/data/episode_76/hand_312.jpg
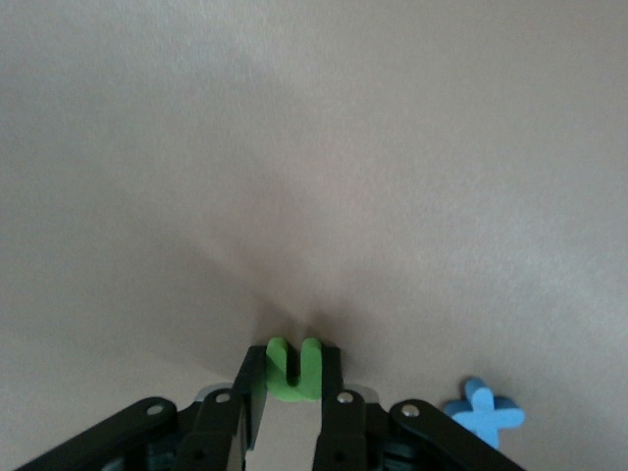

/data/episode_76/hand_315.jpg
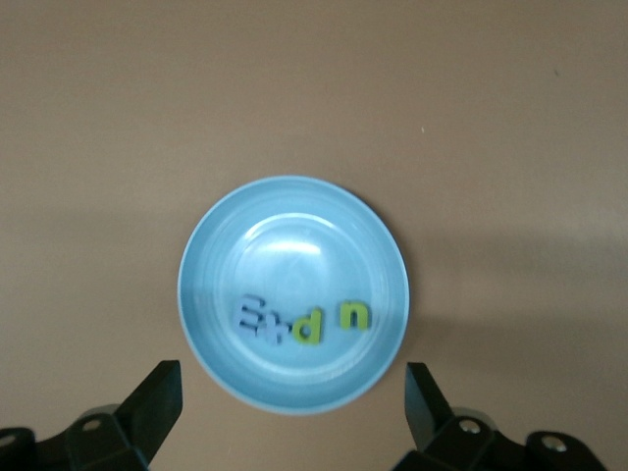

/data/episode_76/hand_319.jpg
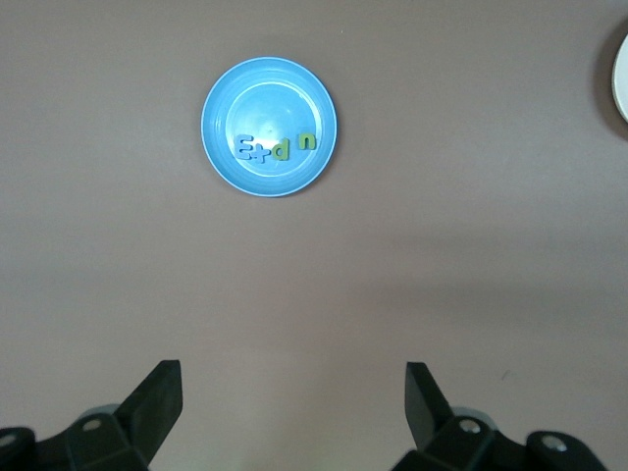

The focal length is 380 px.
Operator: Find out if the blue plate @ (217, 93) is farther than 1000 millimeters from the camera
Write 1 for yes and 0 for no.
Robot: 0
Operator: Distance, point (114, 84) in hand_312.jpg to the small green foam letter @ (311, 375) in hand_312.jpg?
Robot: 131 millimeters
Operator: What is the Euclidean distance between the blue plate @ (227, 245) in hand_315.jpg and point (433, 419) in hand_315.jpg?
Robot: 263 millimeters
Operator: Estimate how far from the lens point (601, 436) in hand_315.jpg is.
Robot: 298 millimeters
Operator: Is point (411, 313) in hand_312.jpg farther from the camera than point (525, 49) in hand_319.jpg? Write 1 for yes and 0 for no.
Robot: 0
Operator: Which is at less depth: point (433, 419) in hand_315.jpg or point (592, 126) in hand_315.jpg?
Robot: point (433, 419) in hand_315.jpg
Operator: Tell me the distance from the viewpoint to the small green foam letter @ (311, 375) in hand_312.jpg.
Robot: 145 millimeters
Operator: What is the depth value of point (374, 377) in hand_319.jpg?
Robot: 630 millimeters
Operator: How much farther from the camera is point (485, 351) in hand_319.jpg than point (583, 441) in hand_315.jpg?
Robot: 318 millimeters
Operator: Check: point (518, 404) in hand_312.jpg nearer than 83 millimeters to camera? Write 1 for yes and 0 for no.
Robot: 0
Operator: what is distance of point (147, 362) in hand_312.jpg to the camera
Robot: 156 millimeters
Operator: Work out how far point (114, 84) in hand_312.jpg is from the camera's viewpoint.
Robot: 139 millimeters
